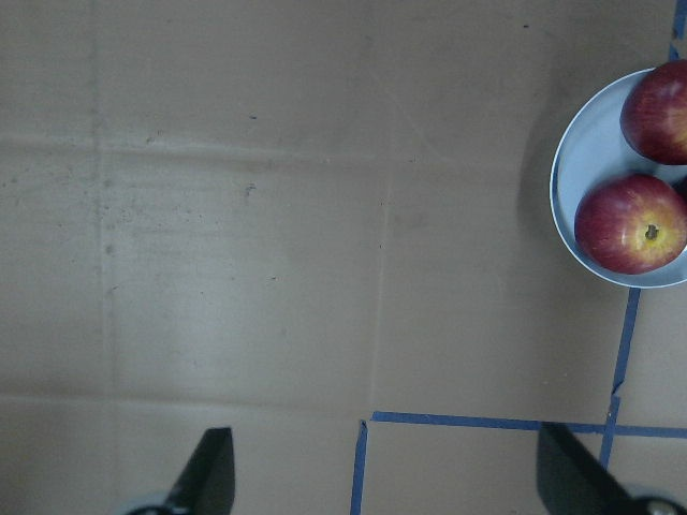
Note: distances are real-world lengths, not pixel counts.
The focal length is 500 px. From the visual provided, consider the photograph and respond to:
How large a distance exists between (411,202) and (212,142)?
181mm

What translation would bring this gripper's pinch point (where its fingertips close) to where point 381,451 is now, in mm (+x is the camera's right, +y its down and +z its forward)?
(24, 130, 326)

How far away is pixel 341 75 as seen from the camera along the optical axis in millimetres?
420

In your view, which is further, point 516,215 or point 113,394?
point 113,394

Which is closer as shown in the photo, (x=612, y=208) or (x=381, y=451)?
(x=612, y=208)

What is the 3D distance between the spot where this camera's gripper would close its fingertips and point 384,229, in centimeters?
29.8

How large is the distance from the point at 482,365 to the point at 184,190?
0.316 meters

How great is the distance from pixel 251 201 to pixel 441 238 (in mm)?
172

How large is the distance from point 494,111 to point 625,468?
0.372 metres

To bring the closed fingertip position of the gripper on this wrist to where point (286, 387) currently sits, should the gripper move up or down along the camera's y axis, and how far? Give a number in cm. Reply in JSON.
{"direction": "down", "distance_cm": 6.4}

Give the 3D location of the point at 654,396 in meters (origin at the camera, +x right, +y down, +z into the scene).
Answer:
(0.296, 0.132, 0.475)

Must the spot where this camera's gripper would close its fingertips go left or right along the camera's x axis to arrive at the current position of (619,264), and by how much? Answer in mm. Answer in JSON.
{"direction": "right", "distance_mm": 204}

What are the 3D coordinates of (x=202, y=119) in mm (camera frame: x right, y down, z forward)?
(-122, -120, 427)

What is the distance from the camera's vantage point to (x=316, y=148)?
43.2 centimetres

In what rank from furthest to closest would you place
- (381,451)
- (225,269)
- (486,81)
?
(381,451) > (225,269) > (486,81)

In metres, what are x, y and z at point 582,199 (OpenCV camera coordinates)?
(0.204, -0.052, 0.427)

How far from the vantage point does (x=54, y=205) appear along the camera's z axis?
17.34 inches

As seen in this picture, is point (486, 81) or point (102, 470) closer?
point (486, 81)

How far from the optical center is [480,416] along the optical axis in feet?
1.572

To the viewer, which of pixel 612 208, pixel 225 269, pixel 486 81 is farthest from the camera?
pixel 225 269

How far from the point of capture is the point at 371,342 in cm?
46.5

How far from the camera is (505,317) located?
0.460 m

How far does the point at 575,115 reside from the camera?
404mm

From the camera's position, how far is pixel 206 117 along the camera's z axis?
427 mm

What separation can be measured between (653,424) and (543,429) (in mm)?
432

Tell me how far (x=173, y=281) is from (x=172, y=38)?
209mm

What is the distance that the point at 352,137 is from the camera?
1.410 ft
